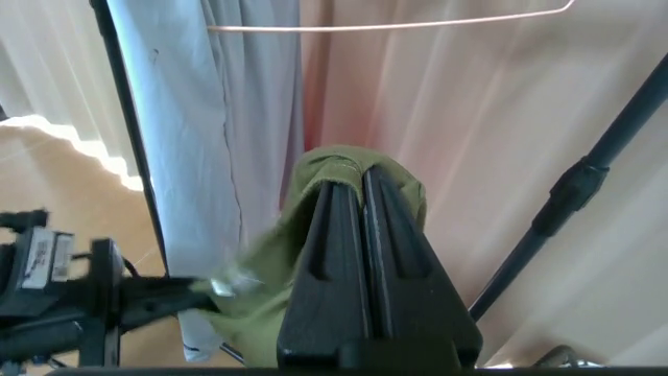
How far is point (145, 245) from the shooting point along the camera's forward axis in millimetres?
1170

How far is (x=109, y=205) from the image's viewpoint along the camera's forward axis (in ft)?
4.180

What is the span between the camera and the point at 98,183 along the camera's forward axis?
4.389 feet
